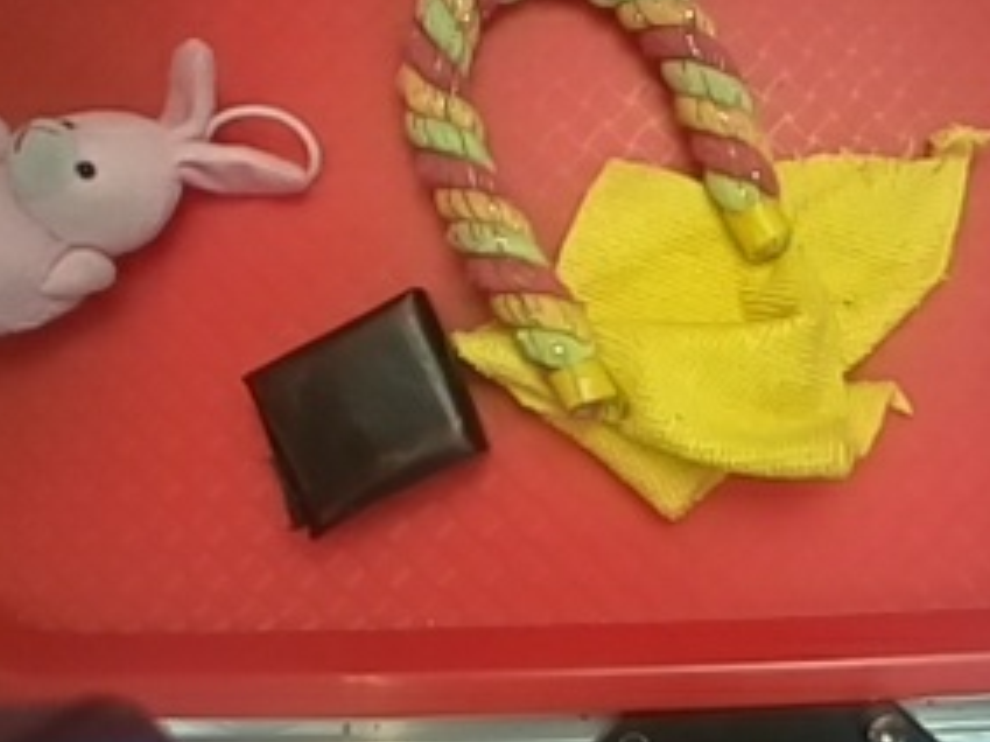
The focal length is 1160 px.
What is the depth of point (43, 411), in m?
0.290
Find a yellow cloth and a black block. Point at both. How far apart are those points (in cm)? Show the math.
Yellow cloth: at (771, 337), depth ≈ 26.8 cm
Black block: at (365, 407), depth ≈ 27.4 cm
Offset in the image plane ≈ 9.7 cm
Depth offset = 27.4 - 26.8 = 0.6 cm
Straight-line distance = √(offset in the image plane² + depth offset²) = √(9.7² + 0.6²) = 9.7 cm
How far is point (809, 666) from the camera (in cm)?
27.2
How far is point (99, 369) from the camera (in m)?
0.292
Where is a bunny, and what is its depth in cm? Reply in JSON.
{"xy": [71, 204], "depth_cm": 27.4}
